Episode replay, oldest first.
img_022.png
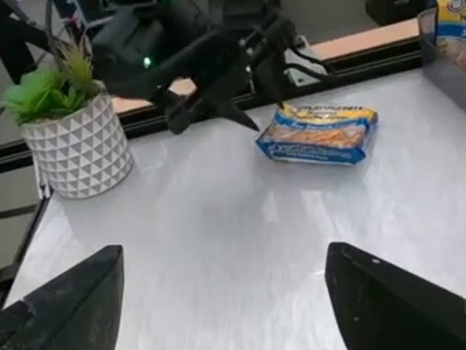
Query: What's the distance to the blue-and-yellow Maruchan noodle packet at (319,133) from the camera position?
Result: 53.1 centimeters.
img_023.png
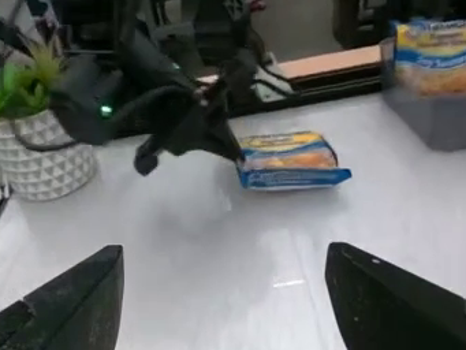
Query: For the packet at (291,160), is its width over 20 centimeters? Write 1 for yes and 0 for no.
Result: 0
